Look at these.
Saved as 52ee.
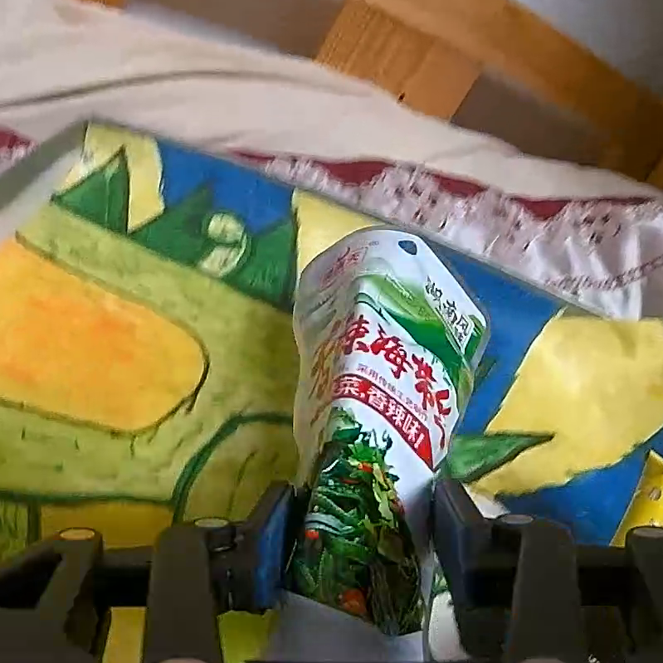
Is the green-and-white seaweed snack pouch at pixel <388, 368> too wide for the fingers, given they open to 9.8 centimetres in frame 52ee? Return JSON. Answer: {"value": false}
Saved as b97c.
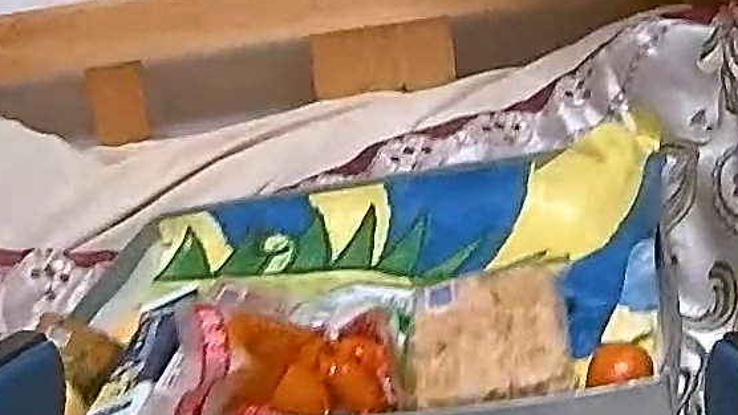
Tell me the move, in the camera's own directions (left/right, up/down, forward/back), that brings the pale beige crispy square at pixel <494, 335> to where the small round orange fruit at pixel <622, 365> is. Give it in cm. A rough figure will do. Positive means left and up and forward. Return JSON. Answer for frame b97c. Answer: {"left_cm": -5, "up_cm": 0, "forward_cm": -4}
